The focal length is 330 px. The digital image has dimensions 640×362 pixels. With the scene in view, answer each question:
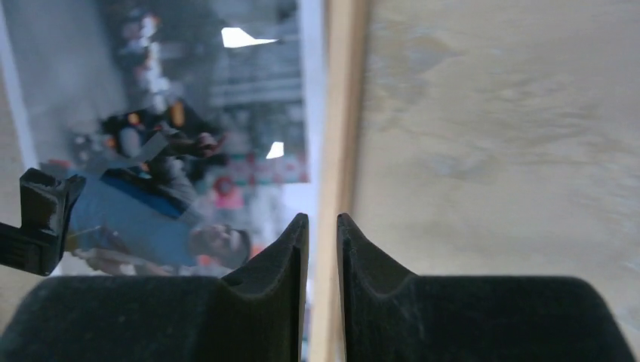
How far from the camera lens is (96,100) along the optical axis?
0.28 metres

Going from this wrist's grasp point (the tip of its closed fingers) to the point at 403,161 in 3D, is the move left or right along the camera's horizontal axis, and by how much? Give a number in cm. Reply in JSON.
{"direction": "right", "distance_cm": 5.8}

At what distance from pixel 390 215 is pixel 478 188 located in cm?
6.5

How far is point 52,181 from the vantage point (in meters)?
0.18

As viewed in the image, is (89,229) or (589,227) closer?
(589,227)

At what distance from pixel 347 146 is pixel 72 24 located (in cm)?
25.4

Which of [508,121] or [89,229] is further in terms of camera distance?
[89,229]

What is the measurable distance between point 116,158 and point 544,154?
13.39 inches

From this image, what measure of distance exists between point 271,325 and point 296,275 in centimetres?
4.1

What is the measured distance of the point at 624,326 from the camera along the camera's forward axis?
0.23m

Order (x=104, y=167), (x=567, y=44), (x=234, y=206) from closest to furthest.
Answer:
(x=567, y=44), (x=234, y=206), (x=104, y=167)

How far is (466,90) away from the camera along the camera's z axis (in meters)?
0.22

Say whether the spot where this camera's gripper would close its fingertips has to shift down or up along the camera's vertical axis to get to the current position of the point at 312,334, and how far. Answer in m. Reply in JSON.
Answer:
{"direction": "down", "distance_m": 0.104}

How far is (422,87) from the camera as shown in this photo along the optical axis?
0.743ft

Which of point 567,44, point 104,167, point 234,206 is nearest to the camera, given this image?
point 567,44

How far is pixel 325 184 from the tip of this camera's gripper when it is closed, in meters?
0.10

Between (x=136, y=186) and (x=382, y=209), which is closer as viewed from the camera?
(x=382, y=209)

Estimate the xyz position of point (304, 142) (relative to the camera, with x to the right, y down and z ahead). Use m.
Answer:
(-0.016, -0.033, 0.248)

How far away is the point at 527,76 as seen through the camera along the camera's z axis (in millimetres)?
211

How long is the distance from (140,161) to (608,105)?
35.0cm

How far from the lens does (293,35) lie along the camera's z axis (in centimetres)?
23.5

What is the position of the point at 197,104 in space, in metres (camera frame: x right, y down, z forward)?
(-0.103, -0.066, 0.262)

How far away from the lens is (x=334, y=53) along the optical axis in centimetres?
23.4

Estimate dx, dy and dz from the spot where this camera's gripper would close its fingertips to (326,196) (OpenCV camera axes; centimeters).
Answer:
(0.2, -0.8, 10.4)

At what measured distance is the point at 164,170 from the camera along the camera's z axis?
0.921 ft

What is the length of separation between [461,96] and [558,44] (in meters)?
0.06

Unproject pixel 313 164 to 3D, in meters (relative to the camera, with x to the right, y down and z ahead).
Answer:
(-0.010, -0.017, 0.250)
